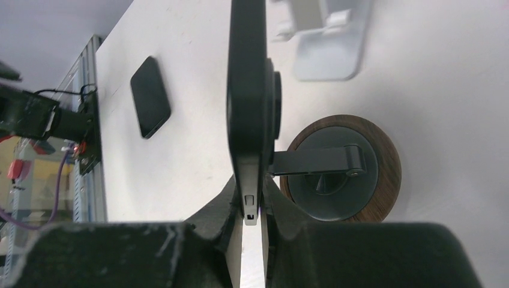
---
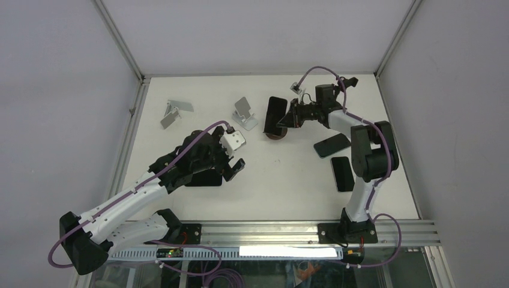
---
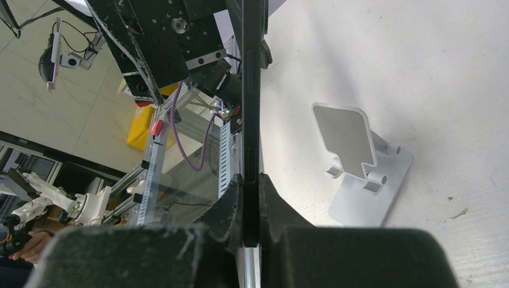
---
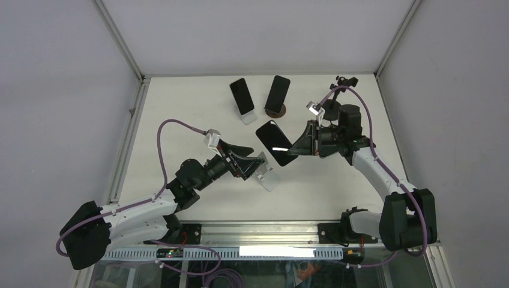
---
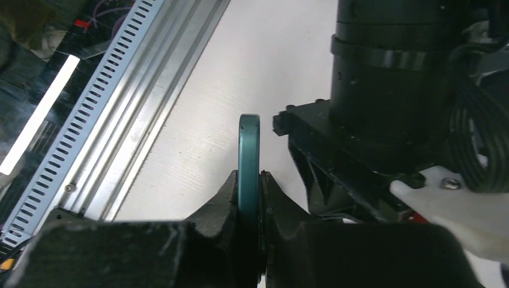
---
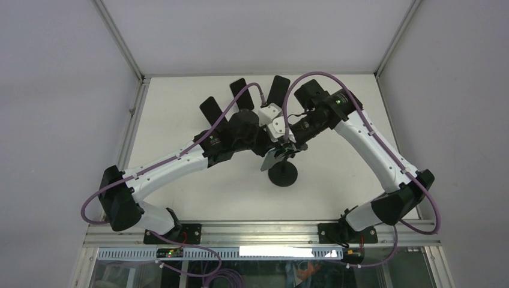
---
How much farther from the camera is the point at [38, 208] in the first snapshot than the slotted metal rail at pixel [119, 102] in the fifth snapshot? 353 millimeters
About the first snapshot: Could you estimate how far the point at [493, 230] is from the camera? 160 millimeters
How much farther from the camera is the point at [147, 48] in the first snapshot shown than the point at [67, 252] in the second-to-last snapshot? 461 millimeters
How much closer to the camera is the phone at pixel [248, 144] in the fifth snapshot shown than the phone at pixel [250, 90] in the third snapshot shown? 26 millimeters
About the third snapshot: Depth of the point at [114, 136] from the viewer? 2712 millimeters
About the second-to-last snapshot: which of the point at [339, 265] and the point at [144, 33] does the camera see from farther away the point at [144, 33]
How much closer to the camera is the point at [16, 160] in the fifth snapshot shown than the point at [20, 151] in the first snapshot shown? 484 millimeters
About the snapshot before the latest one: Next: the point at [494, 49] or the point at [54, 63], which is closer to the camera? the point at [494, 49]
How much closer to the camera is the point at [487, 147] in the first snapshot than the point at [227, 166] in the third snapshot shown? 387 millimeters
